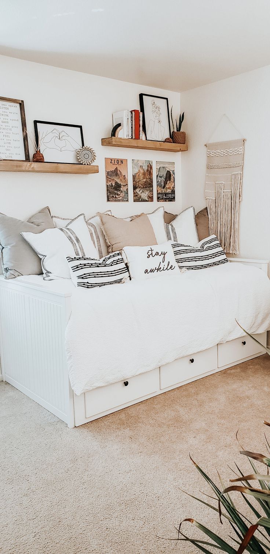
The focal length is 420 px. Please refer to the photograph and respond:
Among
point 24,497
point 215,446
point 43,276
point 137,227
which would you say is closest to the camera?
point 24,497

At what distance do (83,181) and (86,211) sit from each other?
0.24 meters

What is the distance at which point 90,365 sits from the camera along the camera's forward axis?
2184 millimetres

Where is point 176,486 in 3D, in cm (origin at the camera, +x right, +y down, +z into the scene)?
(17, 88, 176)

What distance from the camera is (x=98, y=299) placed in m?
2.29

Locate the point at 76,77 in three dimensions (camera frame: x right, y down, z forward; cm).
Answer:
(-46, -157, 331)

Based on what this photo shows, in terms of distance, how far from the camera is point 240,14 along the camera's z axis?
2400 millimetres

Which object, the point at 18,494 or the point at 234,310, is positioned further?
the point at 234,310

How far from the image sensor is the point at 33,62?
10.0 feet

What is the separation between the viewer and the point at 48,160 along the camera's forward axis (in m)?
3.15

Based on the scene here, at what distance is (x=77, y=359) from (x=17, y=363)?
824mm

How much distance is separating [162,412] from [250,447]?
566 millimetres

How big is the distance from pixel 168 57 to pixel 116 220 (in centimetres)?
122

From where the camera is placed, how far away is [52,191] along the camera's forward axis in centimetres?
325

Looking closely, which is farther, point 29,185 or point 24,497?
point 29,185

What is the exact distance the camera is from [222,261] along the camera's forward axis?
11.3 ft

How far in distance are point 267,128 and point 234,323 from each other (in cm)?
158

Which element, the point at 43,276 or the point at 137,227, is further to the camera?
the point at 137,227

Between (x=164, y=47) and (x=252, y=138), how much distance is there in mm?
1065

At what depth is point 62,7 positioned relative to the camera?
88.5 inches

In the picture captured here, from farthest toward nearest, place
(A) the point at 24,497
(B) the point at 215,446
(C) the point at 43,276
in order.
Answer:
1. (C) the point at 43,276
2. (B) the point at 215,446
3. (A) the point at 24,497

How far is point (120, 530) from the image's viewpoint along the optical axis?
1519mm

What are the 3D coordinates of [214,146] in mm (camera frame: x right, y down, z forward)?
(711, -1168, 3781)
